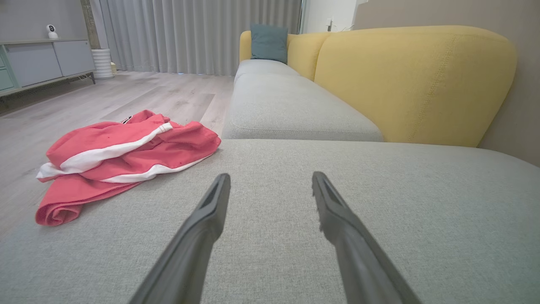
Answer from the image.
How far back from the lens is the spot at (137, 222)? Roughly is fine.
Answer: 250 millimetres.
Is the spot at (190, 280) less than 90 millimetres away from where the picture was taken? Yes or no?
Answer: Yes
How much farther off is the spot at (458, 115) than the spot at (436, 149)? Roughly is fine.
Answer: The spot at (458, 115) sits 118 millimetres further back.
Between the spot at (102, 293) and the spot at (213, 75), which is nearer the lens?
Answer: The spot at (102, 293) is the nearer one.
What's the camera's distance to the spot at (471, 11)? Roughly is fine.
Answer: Roughly 745 millimetres.
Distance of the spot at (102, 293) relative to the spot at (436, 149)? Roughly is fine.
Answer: That's roughly 674 millimetres.
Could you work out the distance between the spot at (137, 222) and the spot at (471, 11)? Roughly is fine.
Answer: Around 1255 millimetres.
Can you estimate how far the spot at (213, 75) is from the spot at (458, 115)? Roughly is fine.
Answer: About 3457 millimetres apart.
